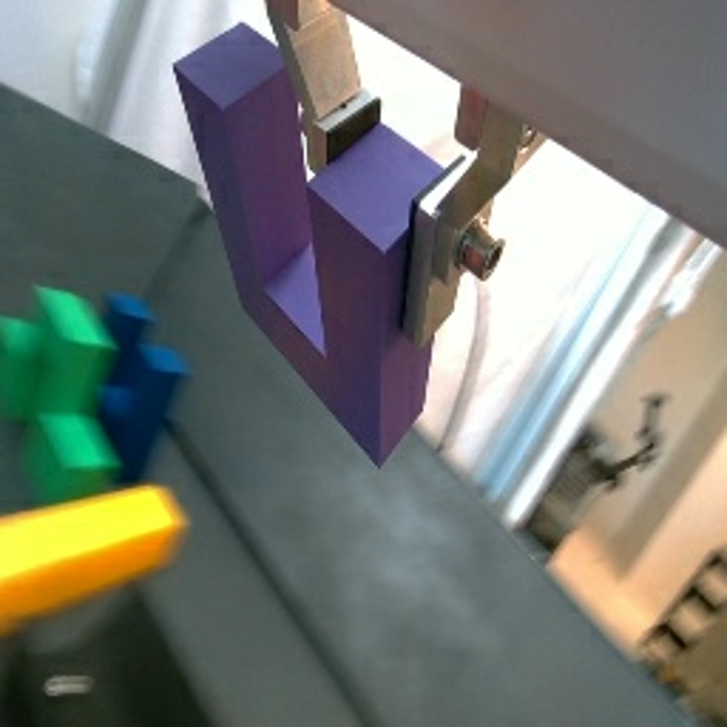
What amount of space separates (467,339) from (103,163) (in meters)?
0.492

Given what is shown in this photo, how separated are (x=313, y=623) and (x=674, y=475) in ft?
8.131

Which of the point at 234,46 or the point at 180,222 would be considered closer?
the point at 234,46

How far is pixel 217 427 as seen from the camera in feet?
1.692

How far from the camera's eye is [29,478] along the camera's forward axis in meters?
0.364

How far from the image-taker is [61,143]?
502 mm

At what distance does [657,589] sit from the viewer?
211.9 cm

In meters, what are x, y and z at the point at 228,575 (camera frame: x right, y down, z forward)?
(-0.119, 0.148, 0.418)

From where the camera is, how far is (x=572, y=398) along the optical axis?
526mm

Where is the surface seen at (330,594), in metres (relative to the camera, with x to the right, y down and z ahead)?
(-0.024, 0.168, 0.435)

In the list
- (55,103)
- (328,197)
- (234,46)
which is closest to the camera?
(328,197)

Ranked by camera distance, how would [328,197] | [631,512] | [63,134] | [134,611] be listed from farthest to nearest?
[631,512]
[63,134]
[134,611]
[328,197]

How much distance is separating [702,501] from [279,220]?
2634 millimetres

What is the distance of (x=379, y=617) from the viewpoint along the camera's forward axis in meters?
0.426

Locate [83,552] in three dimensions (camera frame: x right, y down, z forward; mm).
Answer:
(-187, 96, 304)

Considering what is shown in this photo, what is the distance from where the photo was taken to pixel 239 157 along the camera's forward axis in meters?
0.156

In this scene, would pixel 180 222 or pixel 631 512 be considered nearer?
pixel 180 222

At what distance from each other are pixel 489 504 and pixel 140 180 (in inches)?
21.29

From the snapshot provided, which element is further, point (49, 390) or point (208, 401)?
point (208, 401)

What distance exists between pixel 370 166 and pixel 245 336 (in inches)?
18.43

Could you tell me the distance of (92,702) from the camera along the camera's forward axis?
0.897 ft

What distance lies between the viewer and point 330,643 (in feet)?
1.366

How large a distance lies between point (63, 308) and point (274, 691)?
295mm
